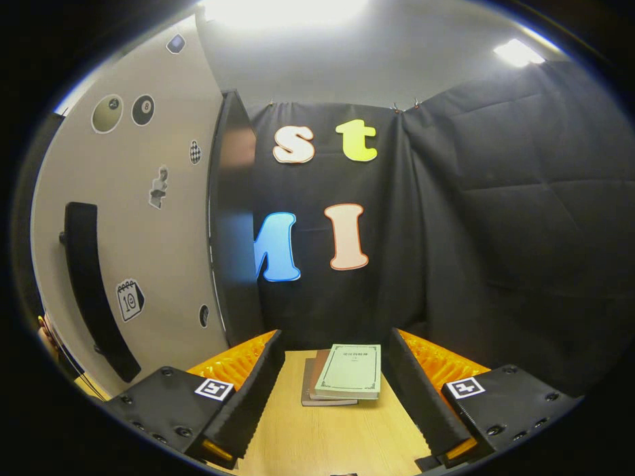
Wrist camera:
(1) the depth at the spot at pixel (357, 224) in m?
Solution: 0.865 m
(2) For the spot at pixel (477, 207) and the spot at pixel (184, 295), which is farther from the camera?
Solution: The spot at pixel (477, 207)
(3) Please determine how far apart the spot at pixel (477, 207) and the spot at pixel (184, 295) are. Answer in m.
Solution: 0.833 m
(4) the camera and the spot at pixel (461, 301) more than 1 m apart? (yes/no)
Solution: No
(5) I'm wondering how far the spot at pixel (153, 218) is from the spot at pixel (357, 224). Answer in m.
Solution: 0.757 m
